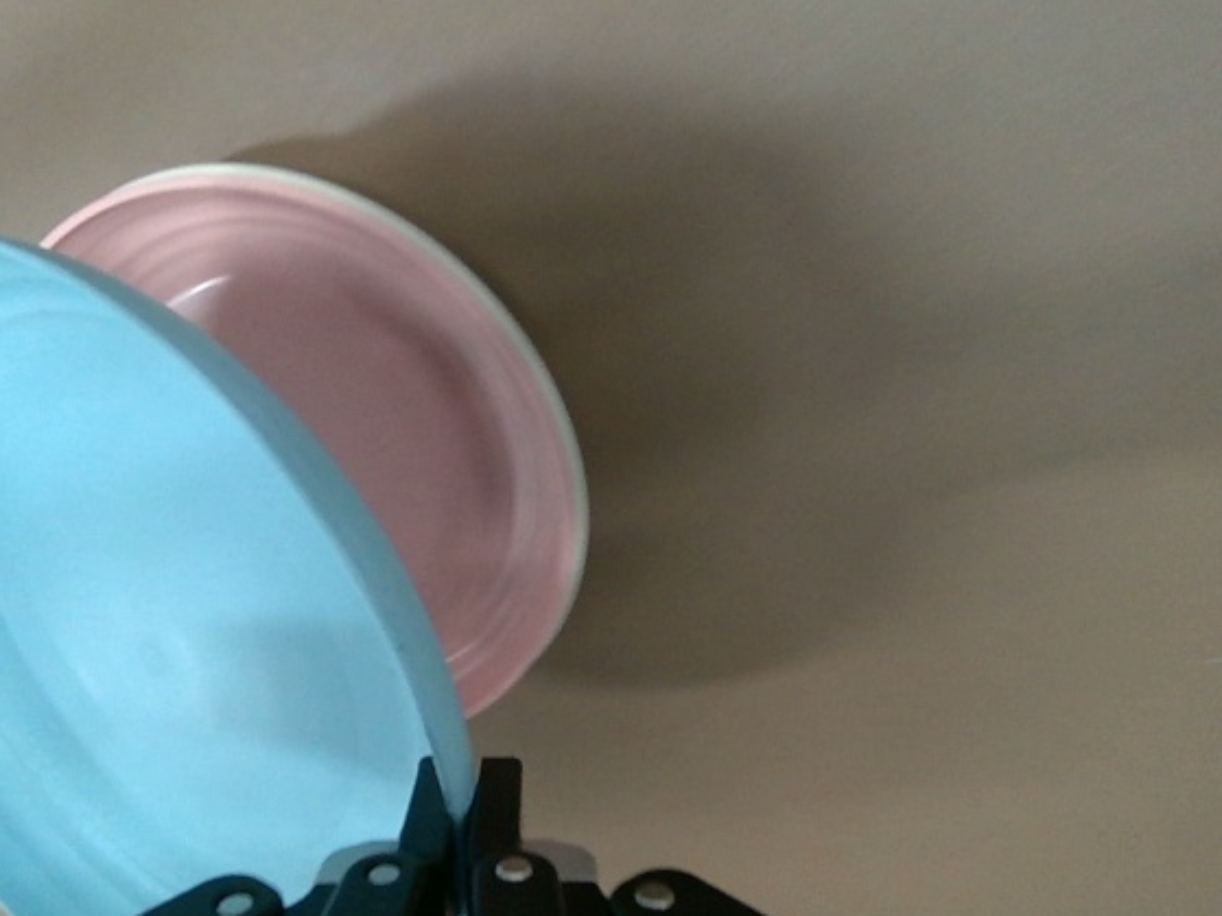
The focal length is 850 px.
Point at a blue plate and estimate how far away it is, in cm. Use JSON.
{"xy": [132, 630], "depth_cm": 18.9}
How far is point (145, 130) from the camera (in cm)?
25.7
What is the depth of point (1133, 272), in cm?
20.2
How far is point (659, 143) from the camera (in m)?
0.22
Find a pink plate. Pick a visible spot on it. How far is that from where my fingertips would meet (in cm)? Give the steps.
Where the fingertips would meet: at (472, 799), depth ≈ 16.4 cm
Pink plate: at (335, 300), depth ≈ 24.4 cm
Forward = object depth − fingertip depth = 24.4 − 16.4 = 8.0 cm
Right of the fingertips ≈ -4.5 cm
Down from the fingertips ≈ -11.5 cm
Straight-line distance = √(forward² + right² + down²) = √(8.0² + (-4.5)² + (-11.5)²) = 14.7 cm
